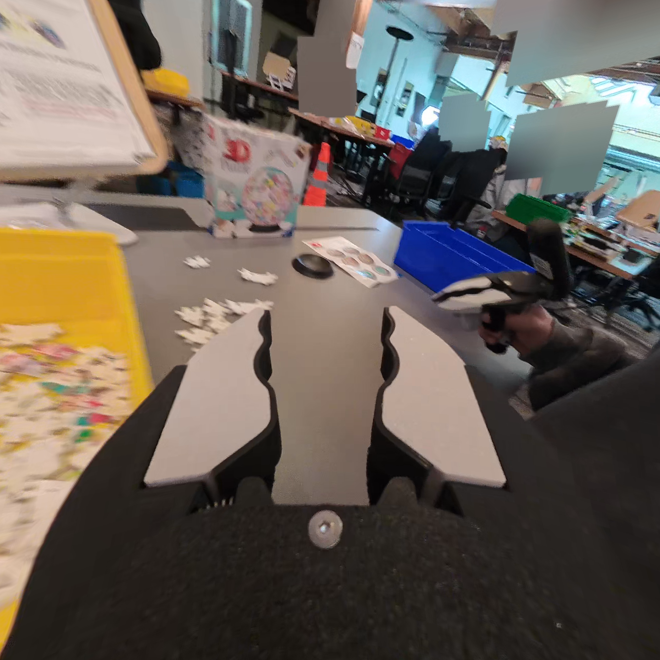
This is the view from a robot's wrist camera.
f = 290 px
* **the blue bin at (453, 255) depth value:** 60 centimeters
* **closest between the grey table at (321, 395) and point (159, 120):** The grey table at (321, 395)
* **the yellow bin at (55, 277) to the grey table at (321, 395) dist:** 30 centimeters
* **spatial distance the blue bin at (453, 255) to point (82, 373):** 63 centimeters
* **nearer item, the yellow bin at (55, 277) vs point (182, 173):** The yellow bin at (55, 277)
